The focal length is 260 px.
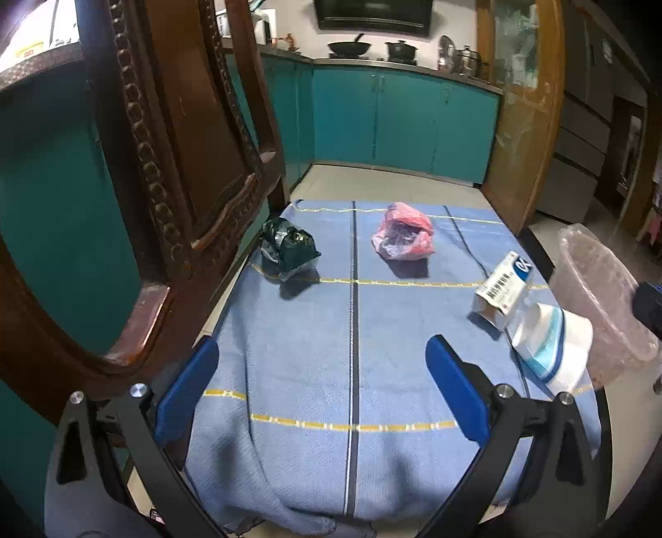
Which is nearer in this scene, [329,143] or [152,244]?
[152,244]

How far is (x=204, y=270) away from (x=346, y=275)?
161 mm

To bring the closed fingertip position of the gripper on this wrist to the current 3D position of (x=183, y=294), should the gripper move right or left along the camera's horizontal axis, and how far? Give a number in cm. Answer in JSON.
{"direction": "left", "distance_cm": 8.9}

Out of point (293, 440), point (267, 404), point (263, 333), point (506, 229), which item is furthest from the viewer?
point (506, 229)

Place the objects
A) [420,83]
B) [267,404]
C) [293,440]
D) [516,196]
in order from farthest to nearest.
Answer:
[420,83]
[516,196]
[267,404]
[293,440]

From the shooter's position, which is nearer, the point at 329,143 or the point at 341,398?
the point at 341,398

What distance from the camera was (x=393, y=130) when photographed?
1.471 metres

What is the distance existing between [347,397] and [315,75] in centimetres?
175.9

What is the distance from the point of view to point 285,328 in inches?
9.18

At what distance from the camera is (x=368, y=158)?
5.390 feet

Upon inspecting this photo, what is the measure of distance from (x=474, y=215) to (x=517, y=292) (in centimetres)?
21.5

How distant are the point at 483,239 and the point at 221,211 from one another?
360mm

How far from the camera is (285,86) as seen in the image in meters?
0.968

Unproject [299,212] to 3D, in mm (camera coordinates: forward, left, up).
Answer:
(395, 33, 87)

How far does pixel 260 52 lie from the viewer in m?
0.660

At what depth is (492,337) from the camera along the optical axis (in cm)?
20.8

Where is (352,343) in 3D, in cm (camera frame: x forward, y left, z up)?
(21.9, -2.8, -6.8)

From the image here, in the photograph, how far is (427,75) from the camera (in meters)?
1.158

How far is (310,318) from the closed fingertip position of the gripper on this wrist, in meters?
0.113

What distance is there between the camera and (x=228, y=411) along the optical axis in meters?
0.146

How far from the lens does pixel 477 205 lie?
1381 millimetres

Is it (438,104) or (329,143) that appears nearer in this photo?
(438,104)

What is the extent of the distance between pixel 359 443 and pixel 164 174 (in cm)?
22.8

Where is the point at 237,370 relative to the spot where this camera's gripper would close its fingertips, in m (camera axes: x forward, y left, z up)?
(0.046, 0.064, -0.044)

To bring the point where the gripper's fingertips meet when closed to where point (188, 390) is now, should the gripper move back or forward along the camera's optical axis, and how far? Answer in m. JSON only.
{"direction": "back", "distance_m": 0.056}

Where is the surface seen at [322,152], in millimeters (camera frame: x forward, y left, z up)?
(1681, -12, 812)

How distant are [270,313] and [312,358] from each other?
6.5 cm
